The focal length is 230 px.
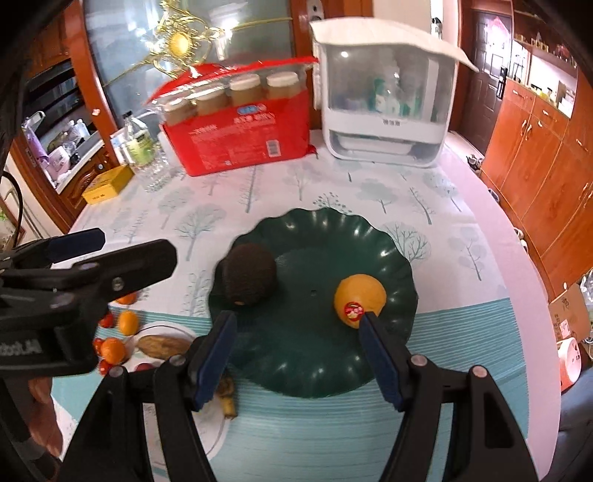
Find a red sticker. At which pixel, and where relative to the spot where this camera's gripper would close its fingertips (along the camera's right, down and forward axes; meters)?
(354, 311), offset (0.053, 0.017, 0.079)

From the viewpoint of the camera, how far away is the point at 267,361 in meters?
0.21

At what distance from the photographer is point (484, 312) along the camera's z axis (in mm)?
224

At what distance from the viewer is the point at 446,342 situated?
0.21 metres

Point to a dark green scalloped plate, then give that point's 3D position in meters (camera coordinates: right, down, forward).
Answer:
(315, 356), at (0.019, 0.106, 0.220)

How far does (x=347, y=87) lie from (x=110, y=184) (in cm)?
63.6

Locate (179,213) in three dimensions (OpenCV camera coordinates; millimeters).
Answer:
(-228, -81, 389)

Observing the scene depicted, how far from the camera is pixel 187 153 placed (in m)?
0.39

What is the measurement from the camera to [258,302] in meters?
0.26

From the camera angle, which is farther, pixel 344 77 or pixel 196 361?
pixel 344 77

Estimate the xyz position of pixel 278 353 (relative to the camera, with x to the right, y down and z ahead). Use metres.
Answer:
(-0.021, 0.104, 0.225)

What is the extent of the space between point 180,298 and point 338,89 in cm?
42.4

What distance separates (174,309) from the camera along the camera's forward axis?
272 mm

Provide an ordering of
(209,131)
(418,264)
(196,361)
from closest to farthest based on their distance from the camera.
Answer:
(196,361) < (418,264) < (209,131)

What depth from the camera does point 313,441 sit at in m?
0.17

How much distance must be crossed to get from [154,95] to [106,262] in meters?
0.44

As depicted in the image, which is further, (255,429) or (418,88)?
(418,88)

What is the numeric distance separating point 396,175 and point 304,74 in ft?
0.87

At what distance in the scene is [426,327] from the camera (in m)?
0.23

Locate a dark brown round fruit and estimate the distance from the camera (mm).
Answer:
(249,274), 235 mm
